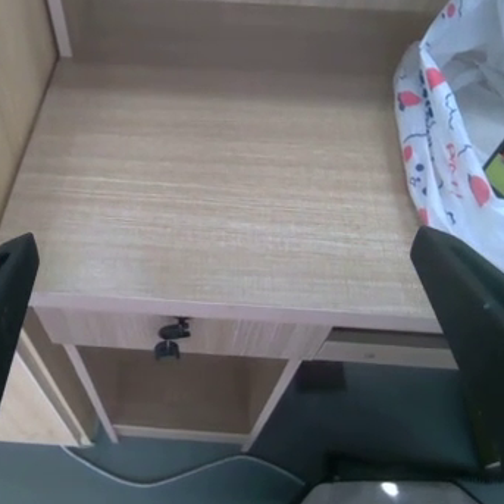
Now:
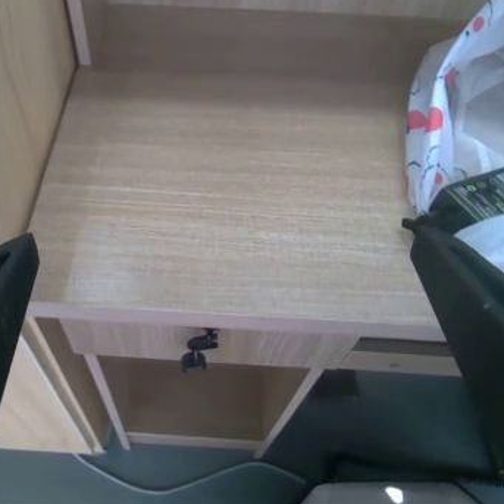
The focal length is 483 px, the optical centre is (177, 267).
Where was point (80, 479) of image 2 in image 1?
[69, 473]
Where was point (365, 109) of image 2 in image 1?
[343, 101]
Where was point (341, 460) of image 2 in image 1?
[328, 454]
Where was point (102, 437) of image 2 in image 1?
[88, 429]
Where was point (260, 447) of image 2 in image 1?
[247, 440]
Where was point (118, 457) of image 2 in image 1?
[106, 450]
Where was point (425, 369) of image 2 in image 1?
[400, 360]
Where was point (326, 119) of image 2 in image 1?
[304, 111]
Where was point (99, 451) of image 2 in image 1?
[86, 444]
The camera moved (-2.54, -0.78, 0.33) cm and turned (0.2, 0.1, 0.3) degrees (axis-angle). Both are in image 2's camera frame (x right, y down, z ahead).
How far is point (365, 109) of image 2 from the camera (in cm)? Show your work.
Same point in image 1: (343, 101)
Lens distortion: small
Corrected for the turn = (343, 101) rotated by (-0.2, -0.1, -0.3) degrees = (341, 102)
Parallax in x = 341 - 365 = -24 px
Pixels from centre = 341 - 177 = 164 px
Depth = (focal length × move right - pixels from centre × move ahead) / parallax = (483 × (-2.54) - 164 × 0.33) / (-24) = (-1226.82 - 54.12) / (-24) = -1280.94 / (-24) = 53.4 cm
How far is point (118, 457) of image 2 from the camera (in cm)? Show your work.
Same point in image 1: (106, 450)
Lens distortion: small
Corrected for the turn = (106, 450) rotated by (-0.2, -0.1, -0.3) degrees = (106, 452)
Parallax in x = 106 - 118 = -12 px
Pixels from centre = 106 - 177 = -71 px
Depth = (focal length × move right - pixels from centre × move ahead) / parallax = (483 × (-2.54) - (-71) × 0.33) / (-12) = (-1226.82 - (-23.43)) / (-12) = -1203.39 / (-12) = 100.3 cm
